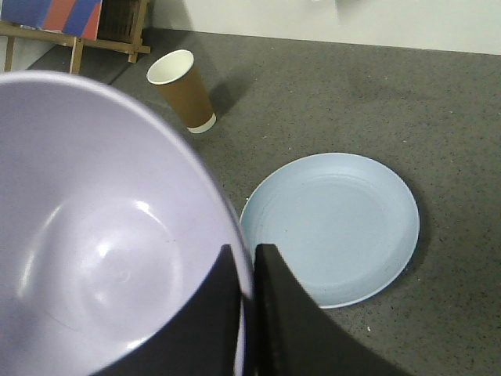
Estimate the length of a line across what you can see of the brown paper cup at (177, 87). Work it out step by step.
Actual span ≈ 14.7 cm
Opposite edges: (165, 55), (195, 133)
Span in the image = √((195 - 165)² + (133 - 55)²) = 84 px
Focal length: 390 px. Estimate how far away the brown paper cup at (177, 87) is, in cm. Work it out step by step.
Depth = focal length · actual span / span in the image = 390 · 14.7 / 84 = 68.2 cm
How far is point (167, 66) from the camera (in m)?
0.701
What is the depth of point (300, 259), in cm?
48.5
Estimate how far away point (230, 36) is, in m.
0.946
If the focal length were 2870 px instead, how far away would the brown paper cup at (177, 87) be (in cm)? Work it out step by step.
Depth = focal length · actual span / span in the image = 2870 · 14.7 / 84 = 502.2 cm
